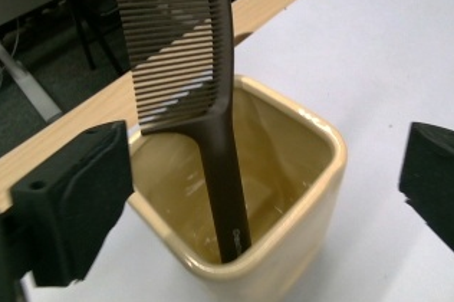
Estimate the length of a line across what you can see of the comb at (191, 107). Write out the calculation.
Real span ≈ 3.9 cm
Edges: (140, 118), (230, 100)
Span in the image = √((230 − 140)² + (118 − 100)²) = 92 px
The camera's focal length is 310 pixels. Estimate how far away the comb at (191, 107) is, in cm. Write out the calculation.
Distance = focal length × real span / span in the image = 310 × 3.9 / 92 = 13.1 cm
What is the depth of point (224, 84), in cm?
13.4
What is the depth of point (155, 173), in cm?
16.1
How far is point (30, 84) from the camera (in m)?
1.33
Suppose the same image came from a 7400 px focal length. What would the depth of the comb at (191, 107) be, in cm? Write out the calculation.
Distance = focal length × real span / span in the image = 7400 × 3.9 / 92 = 313.7 cm
